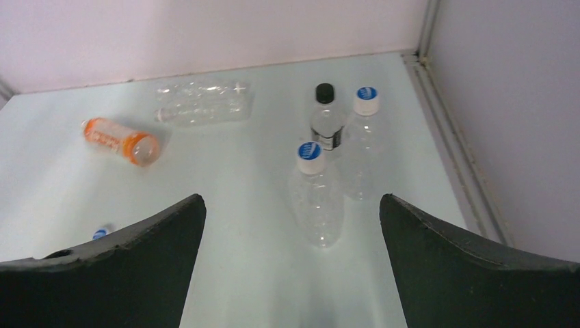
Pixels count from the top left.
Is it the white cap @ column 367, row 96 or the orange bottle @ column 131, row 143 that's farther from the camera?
the orange bottle
